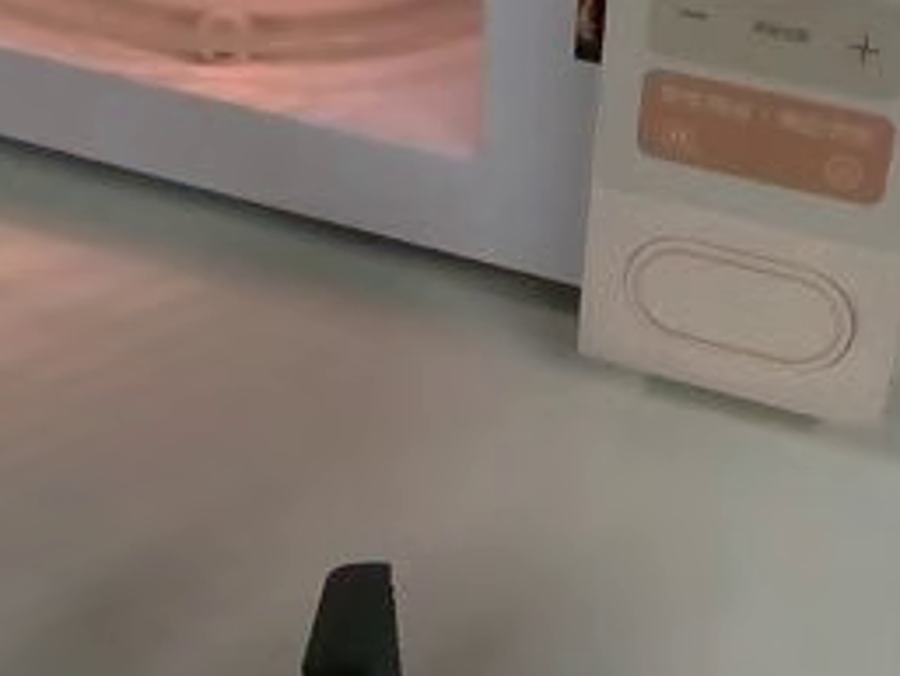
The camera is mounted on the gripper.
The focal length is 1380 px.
Q1. Tell me how long the button seen at 751,306 is, end to end. Measure in inches.
A1. 2.2 in

Q2. Depth estimate for the button seen at 751,306, please. Measure in inches.
A2. 13.4 in

